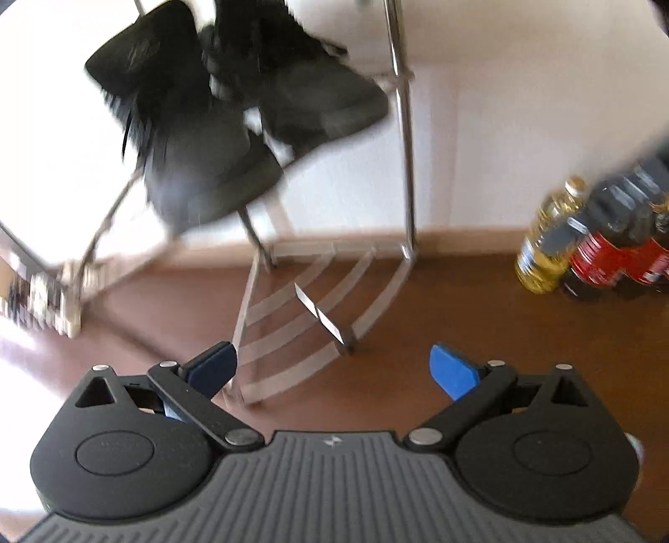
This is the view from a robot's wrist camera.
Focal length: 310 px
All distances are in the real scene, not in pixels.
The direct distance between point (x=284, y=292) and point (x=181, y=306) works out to 11.3 inches.
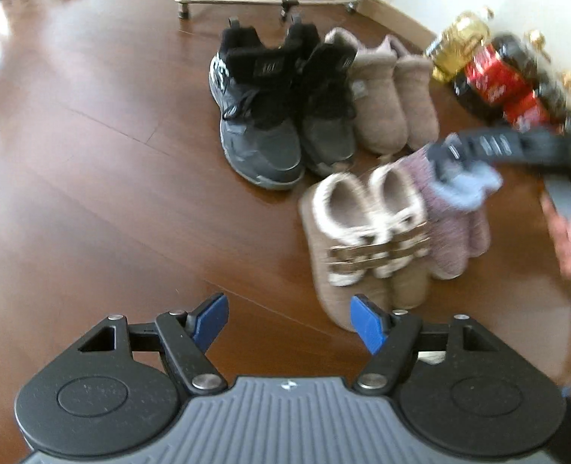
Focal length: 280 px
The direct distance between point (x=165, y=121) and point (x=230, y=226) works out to 7.9 inches.
